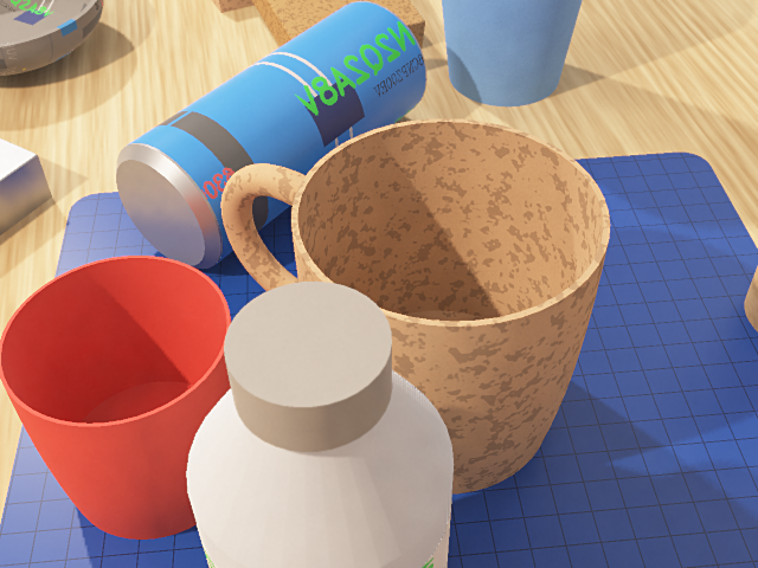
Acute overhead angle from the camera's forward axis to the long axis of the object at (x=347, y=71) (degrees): 38 degrees
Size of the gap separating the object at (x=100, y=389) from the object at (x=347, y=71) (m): 0.05 metres
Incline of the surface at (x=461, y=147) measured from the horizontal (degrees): 90 degrees
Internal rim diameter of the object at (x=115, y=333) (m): 0.06 metres
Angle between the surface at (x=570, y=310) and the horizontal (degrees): 90 degrees
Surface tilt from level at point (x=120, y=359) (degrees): 85 degrees
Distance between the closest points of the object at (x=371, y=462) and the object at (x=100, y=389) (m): 0.02 metres
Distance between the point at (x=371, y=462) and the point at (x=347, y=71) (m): 0.23 metres
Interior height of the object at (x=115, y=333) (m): 0.05 metres
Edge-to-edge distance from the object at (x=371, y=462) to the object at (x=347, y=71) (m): 0.11 metres
